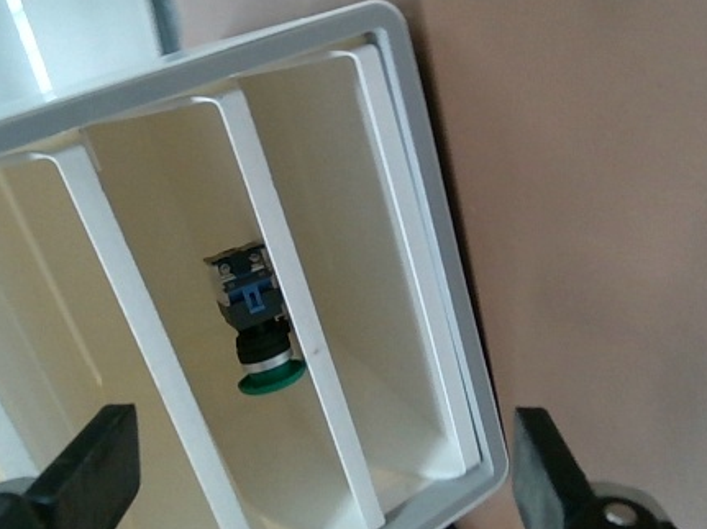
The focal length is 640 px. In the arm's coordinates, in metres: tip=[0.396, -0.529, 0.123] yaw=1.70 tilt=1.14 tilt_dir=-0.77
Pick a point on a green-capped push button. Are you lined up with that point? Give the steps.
Green-capped push button: at (259, 330)
Where the gripper would land if lowered straight down: (659, 256)
Gap right in the image ≈ -0.136 m
Gap up in the image ≈ -0.112 m
Image right, in the arm's axes = (cos(yaw), sin(yaw)) = (cos(1.70), sin(1.70)) = (-0.129, 0.992)
Image up, in the arm's axes = (-sin(yaw), cos(yaw)) = (-0.992, -0.129)
Move = gap right × image right + gap up × image up = -0.136 × (-0.129, 0.992) + (-0.112) × (-0.992, -0.129) = (0.129, -0.120) m
New position = tip + move = (0.396, -0.529) + (0.129, -0.120) = (0.525, -0.649) m
Distance to move = √(0.129² + (-0.120)²) = 0.176 m
Lined up (within 0.02 m)? 0.176 ≥ 0.02, so no
